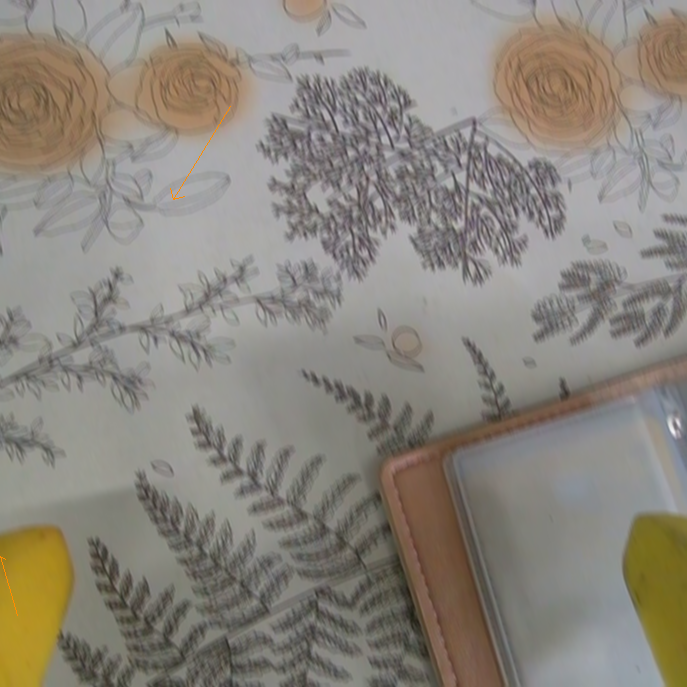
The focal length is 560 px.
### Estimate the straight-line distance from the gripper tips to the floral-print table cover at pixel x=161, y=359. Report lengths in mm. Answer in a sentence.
The gap from the gripper tips to the floral-print table cover at pixel x=161, y=359 is around 70 mm.

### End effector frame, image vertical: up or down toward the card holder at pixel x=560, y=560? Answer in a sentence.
Pointing the TCP at the card holder at pixel x=560, y=560 means moving it in the image down.

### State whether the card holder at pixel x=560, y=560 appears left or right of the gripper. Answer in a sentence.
To grasp the card holder at pixel x=560, y=560, the jaws have to slide right.

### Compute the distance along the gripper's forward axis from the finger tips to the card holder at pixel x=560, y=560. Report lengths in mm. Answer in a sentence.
Moving straight along its axis, the tool tip reaches the level of the card holder at pixel x=560, y=560 after 30 mm.

